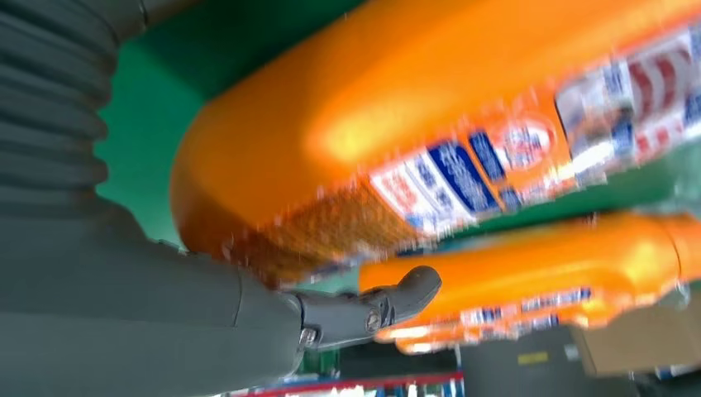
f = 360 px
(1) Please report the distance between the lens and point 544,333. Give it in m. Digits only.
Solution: 0.936
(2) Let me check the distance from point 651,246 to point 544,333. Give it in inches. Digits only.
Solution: 31.3
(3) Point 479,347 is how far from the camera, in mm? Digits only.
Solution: 968
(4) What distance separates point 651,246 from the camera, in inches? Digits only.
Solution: 10.4
